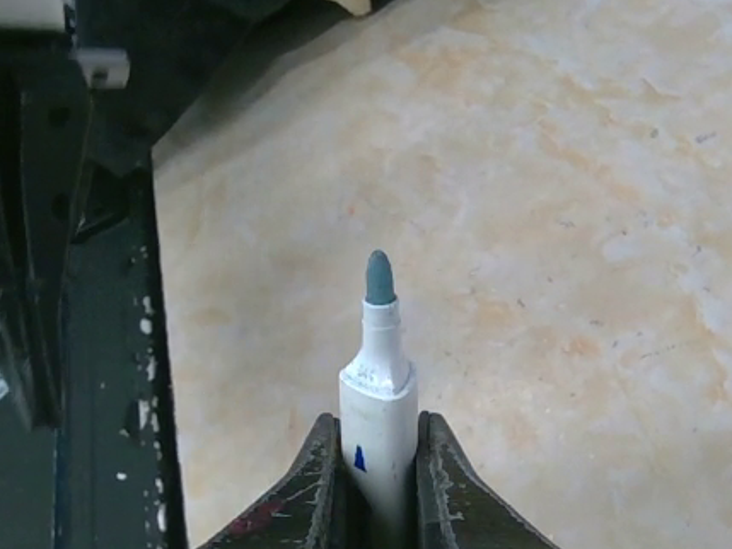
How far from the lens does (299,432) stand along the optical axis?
362 mm

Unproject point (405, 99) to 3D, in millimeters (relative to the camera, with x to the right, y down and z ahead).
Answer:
(25, -109, 471)

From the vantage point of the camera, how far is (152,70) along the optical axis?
0.49 meters

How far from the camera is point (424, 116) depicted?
455 millimetres

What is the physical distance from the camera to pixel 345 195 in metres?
0.44

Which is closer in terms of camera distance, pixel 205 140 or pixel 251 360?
pixel 251 360

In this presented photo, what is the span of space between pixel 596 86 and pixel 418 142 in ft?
0.35

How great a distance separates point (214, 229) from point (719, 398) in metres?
0.31

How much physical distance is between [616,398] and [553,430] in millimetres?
30

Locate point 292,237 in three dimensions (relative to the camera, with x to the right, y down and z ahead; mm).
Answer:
(-42, -21, 441)

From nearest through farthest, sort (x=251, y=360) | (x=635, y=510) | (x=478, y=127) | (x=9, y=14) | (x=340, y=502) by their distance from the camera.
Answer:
(x=340, y=502) < (x=9, y=14) < (x=635, y=510) < (x=251, y=360) < (x=478, y=127)

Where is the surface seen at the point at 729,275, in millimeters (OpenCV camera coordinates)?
(162, 0, 319)

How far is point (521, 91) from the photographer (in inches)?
17.12

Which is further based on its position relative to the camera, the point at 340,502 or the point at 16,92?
the point at 16,92

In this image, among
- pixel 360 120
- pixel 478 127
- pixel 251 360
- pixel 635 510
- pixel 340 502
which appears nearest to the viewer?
pixel 340 502

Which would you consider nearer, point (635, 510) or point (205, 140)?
point (635, 510)

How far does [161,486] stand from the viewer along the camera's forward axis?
0.38m

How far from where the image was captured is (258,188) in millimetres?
478

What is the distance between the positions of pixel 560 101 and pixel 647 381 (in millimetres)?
181

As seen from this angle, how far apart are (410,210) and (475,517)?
1.089ft

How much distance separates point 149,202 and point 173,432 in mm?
183

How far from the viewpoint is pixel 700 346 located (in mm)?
306

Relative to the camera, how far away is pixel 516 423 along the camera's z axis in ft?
1.05
